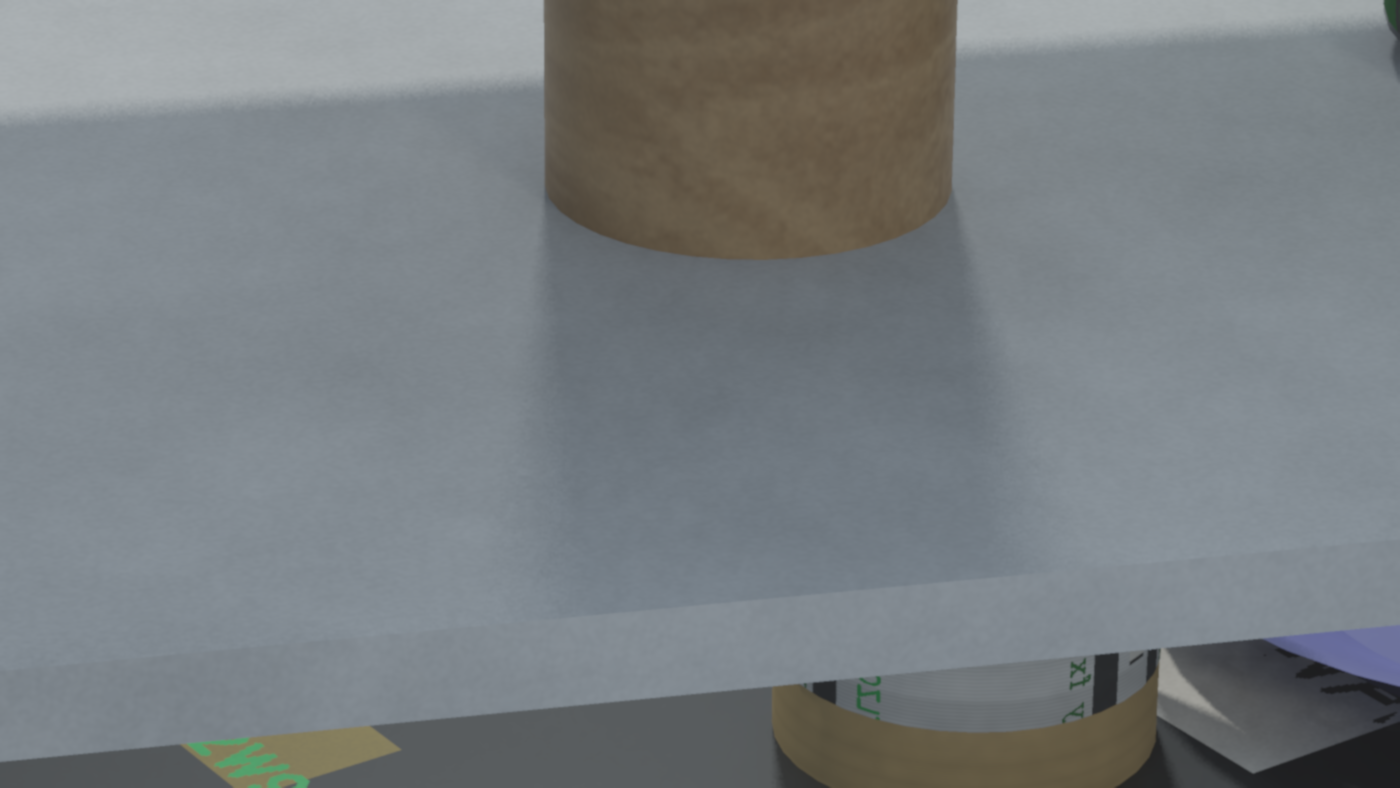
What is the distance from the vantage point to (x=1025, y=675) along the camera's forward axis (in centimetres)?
74.3

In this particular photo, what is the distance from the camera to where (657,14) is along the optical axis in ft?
1.729

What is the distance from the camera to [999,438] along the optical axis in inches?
19.43

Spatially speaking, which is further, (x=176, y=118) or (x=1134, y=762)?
(x=1134, y=762)

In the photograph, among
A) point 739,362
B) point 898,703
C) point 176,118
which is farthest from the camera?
point 898,703

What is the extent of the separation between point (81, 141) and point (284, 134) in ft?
0.078

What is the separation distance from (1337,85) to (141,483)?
0.177 metres

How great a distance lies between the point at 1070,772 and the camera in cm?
75.4

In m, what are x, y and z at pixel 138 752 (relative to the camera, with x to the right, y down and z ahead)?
(-0.090, 0.057, 0.770)

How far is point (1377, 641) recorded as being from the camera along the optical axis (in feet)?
2.625

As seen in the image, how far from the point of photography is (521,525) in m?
0.474

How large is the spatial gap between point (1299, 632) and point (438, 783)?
30.6 cm

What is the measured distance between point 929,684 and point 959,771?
1.6 cm

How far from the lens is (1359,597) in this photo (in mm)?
474

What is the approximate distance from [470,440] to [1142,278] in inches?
3.34

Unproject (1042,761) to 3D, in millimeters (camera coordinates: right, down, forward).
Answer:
(53, 57, 751)

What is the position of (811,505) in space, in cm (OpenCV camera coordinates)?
(1.1, 1.1, 47.8)

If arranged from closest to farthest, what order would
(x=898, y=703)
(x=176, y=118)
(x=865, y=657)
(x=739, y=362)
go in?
(x=865, y=657), (x=739, y=362), (x=176, y=118), (x=898, y=703)

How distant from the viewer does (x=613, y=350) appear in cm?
51.3

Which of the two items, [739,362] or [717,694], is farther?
[717,694]

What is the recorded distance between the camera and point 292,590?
0.460 meters

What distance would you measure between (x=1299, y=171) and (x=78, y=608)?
173 millimetres

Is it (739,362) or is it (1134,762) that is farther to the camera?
(1134,762)
